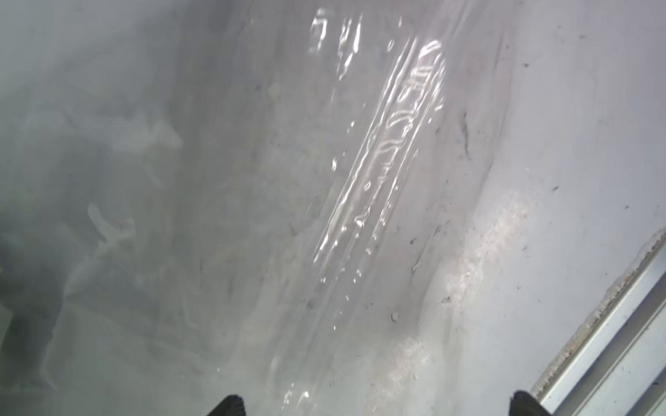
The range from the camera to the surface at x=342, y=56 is 5 in.
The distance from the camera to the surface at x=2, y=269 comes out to 6 in.
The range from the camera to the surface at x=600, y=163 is 5 in.
